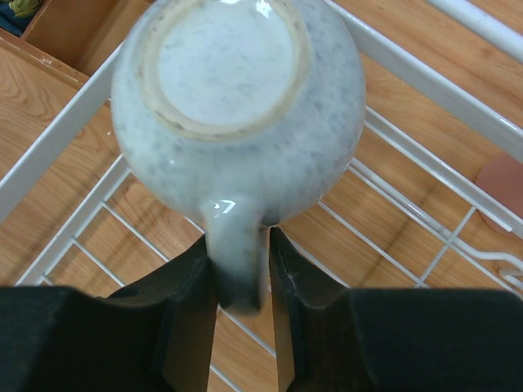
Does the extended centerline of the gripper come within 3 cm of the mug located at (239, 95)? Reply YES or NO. NO
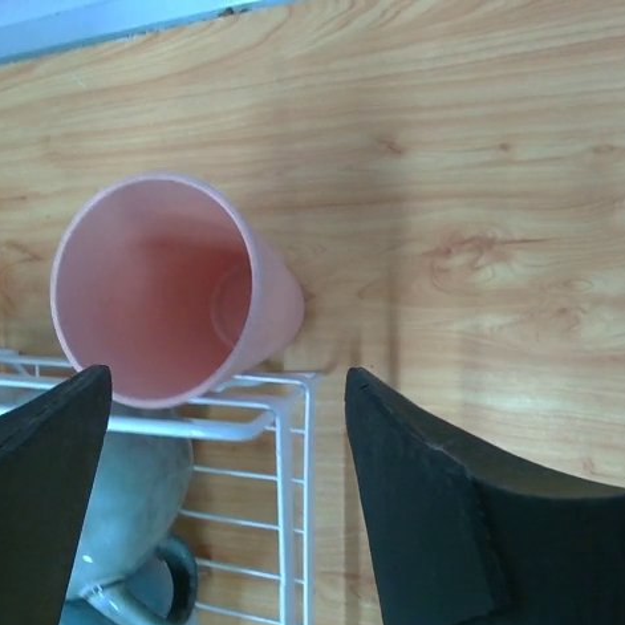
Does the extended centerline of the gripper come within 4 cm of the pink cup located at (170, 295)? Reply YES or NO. NO
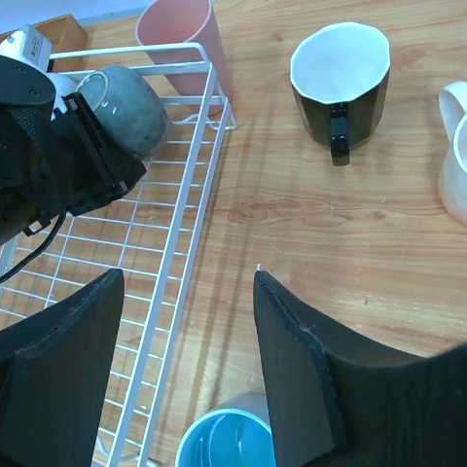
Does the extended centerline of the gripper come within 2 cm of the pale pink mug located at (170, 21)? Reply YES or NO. NO
